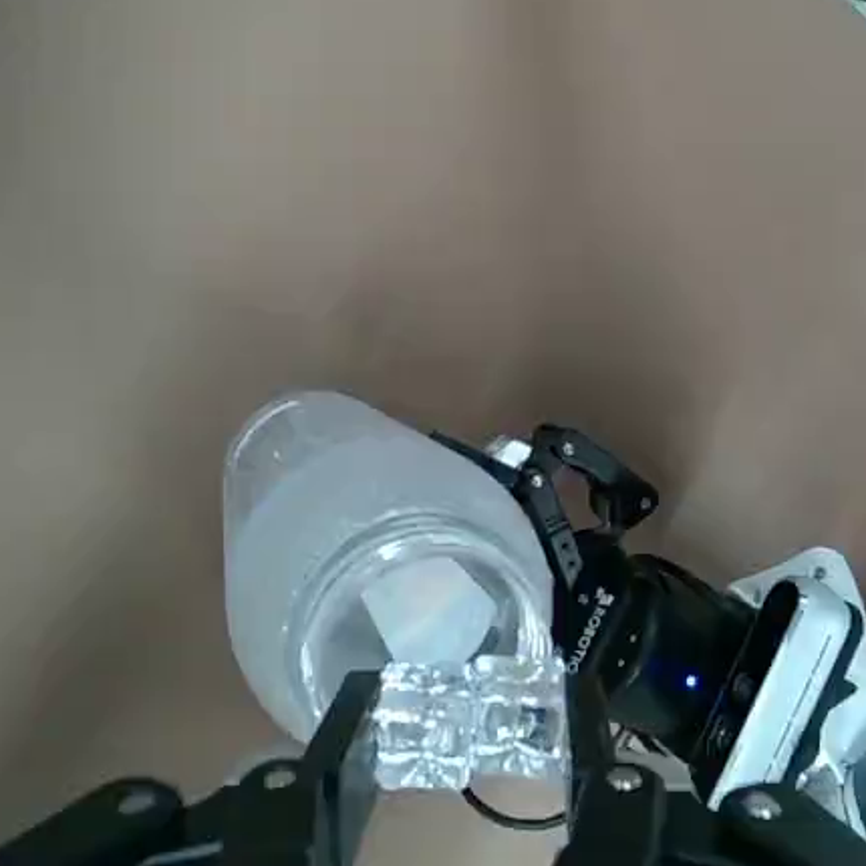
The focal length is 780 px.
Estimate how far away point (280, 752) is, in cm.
41.6
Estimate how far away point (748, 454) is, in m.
0.504
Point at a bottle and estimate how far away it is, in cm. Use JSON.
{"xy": [377, 550], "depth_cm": 19.4}
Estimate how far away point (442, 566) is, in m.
0.202
